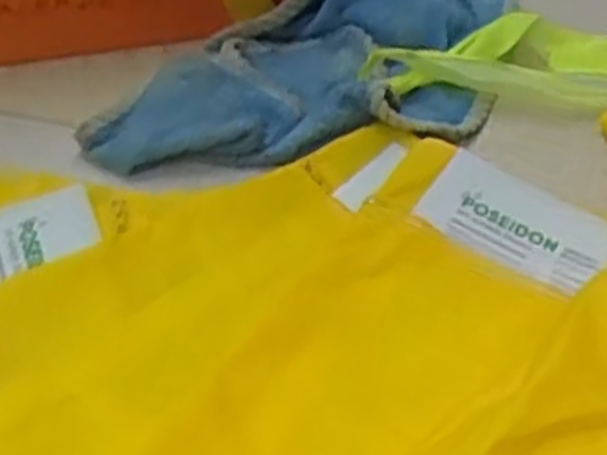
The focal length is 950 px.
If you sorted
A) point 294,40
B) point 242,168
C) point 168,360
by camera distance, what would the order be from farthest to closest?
1. point 294,40
2. point 242,168
3. point 168,360

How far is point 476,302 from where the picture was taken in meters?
0.474

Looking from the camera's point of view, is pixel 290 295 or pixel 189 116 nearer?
pixel 290 295

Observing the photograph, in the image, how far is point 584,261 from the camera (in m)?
0.490

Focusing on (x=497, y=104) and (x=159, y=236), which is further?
(x=497, y=104)

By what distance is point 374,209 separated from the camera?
1.637ft

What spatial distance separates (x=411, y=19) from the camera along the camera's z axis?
0.611 m

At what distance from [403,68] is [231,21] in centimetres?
11.9

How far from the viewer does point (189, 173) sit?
1.780ft

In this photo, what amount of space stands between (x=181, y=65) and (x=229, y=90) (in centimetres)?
4.1

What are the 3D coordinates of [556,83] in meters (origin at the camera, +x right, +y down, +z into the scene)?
(0.158, -0.089, 0.581)

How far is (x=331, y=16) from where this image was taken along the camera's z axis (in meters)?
0.604

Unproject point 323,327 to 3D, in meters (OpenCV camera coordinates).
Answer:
(0.010, 0.047, 0.457)

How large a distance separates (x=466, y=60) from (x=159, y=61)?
0.637 feet

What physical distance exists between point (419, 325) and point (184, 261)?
0.118 m

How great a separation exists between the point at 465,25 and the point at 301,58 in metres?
0.125

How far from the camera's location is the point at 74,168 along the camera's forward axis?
543mm

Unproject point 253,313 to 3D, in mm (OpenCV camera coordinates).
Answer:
(-23, 39, 455)

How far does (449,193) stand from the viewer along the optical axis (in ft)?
1.673

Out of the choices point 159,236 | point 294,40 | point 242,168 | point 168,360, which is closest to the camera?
point 168,360

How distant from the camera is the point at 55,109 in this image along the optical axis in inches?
23.20

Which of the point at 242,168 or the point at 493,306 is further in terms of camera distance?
the point at 242,168

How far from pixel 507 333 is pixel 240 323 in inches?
5.01
